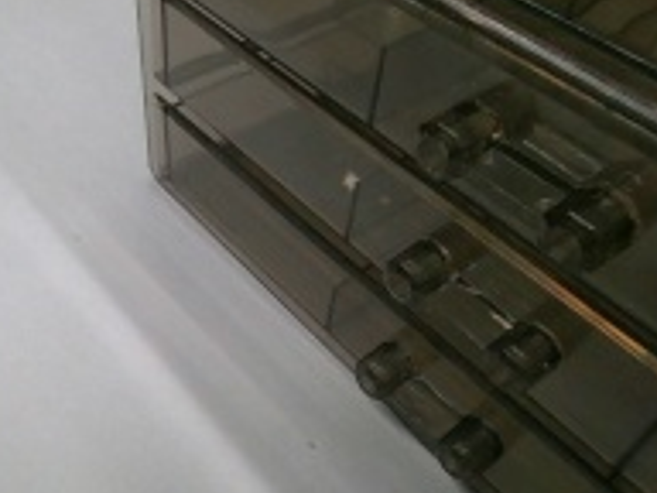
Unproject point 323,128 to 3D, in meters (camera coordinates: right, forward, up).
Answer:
(-0.002, 0.162, 0.026)

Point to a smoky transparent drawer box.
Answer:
(549, 179)

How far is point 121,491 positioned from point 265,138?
0.09 meters

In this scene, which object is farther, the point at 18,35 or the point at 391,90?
the point at 18,35

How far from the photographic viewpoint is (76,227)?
0.722 ft

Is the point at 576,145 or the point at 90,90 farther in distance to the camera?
the point at 90,90

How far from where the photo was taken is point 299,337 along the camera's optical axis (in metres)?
0.20

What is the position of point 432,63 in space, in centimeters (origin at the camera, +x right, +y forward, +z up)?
(1.8, 13.2, 3.2)

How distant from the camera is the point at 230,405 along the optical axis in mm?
185

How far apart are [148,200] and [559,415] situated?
0.14 meters

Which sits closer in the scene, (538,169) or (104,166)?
(538,169)

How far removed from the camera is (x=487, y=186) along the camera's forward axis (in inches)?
5.06

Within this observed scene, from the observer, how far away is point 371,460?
179 mm

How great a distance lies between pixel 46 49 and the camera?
28.0 cm

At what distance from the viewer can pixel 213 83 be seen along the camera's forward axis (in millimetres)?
186

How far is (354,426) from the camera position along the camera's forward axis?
0.18 m

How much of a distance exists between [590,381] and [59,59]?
226 mm

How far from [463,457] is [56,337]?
4.24 inches
